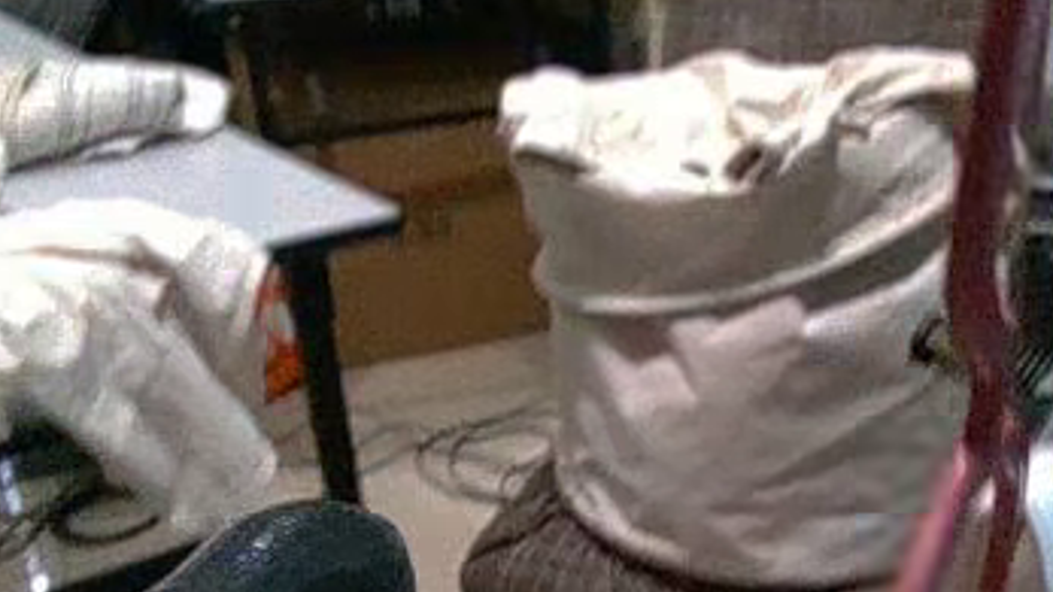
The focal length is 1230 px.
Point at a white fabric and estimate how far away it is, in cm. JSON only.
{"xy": [738, 214], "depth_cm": 84.4}
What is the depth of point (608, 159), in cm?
88.0
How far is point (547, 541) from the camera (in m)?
0.99
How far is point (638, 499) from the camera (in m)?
0.94
